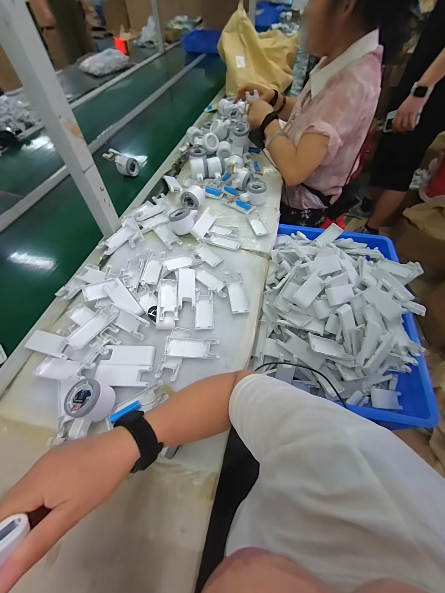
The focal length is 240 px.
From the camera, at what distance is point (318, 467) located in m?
0.184

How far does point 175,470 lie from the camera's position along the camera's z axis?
370mm

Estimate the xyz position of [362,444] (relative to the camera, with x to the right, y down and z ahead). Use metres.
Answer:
(0.106, 0.113, 0.182)

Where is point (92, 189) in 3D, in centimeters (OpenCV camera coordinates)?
(-29.0, -23.9, 53.5)

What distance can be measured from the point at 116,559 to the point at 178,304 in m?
0.393

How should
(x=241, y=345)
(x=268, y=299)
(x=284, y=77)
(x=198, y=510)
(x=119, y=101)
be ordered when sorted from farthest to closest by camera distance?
(x=119, y=101) > (x=284, y=77) > (x=268, y=299) > (x=241, y=345) > (x=198, y=510)

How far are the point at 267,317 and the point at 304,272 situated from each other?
0.443 feet

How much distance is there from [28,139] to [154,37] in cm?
132.8

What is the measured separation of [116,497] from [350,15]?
3.587 ft

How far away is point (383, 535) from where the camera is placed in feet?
0.476

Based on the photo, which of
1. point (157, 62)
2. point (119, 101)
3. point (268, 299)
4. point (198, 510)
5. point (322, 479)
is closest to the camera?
point (322, 479)

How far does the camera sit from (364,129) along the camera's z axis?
69.6 centimetres

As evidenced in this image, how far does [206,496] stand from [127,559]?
0.122 meters

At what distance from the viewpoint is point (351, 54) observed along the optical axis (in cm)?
62.8

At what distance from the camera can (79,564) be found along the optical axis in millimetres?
314

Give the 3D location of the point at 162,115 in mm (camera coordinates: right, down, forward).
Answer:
(-432, -1313, 1734)

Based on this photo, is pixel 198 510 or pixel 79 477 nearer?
pixel 79 477

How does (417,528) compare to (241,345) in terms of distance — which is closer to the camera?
(417,528)

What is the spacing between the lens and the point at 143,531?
335 mm

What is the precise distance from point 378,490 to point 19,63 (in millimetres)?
670

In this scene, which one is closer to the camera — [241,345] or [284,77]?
[241,345]

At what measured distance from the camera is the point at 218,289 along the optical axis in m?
0.555

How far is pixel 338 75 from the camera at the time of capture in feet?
1.974
